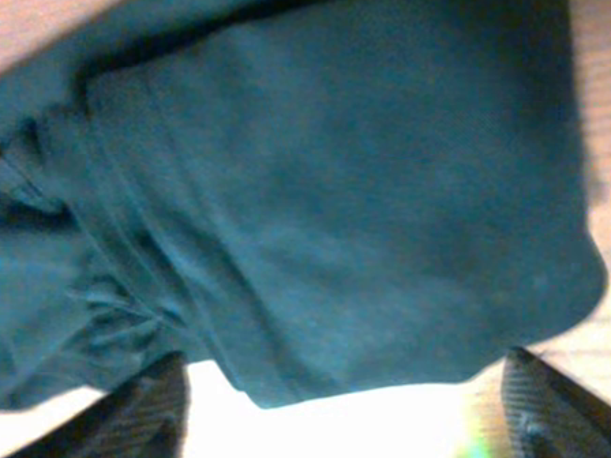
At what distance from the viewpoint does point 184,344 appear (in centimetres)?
23.8

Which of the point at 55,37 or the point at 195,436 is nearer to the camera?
the point at 55,37

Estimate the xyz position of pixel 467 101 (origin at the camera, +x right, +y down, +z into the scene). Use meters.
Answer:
(0.057, -0.045, 0.149)

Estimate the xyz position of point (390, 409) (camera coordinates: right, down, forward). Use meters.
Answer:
(0.049, 0.102, 0.248)

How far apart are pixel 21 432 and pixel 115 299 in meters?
0.176

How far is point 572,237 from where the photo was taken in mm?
164

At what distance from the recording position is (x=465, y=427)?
244 mm

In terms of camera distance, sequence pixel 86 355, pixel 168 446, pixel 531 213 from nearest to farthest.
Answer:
pixel 168 446 → pixel 531 213 → pixel 86 355

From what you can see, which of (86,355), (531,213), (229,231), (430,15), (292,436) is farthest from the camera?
(292,436)

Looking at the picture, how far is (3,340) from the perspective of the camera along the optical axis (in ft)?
0.812

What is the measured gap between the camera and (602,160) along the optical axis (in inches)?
6.59

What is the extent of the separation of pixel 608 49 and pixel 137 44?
180 millimetres

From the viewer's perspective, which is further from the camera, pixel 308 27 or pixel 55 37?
pixel 55 37

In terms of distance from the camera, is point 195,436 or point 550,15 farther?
point 195,436

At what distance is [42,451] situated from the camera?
0.060 m

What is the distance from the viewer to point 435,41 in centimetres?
14.4

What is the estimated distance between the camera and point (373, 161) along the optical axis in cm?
16.1

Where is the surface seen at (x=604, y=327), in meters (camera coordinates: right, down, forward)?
(0.144, 0.048, 0.201)

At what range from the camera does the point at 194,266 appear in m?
0.196

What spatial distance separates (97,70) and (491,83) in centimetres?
15.6

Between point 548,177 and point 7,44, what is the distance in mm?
224

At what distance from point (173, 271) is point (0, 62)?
0.375 ft
